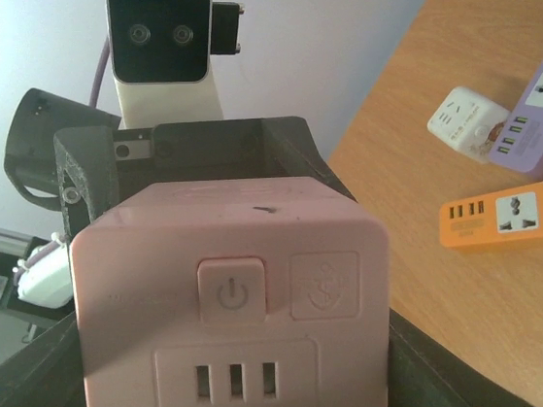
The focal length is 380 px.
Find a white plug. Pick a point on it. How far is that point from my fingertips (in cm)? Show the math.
Where the fingertips would meet: pixel (239, 321), depth: about 9.5 cm
White plug: pixel (467, 120), depth: about 38.3 cm
Ahead = object depth - fingertip depth = 38.3 - 9.5 = 28.8 cm
Right of the fingertips: about 23.3 cm
Down from the fingertips: about -9.9 cm
Straight-line distance = sqrt(ahead^2 + right^2 + down^2) = sqrt(28.8^2 + 23.3^2 + (-9.9)^2) = 38.3 cm
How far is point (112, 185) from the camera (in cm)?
11.7
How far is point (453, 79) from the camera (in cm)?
49.1
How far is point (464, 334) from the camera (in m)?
0.377
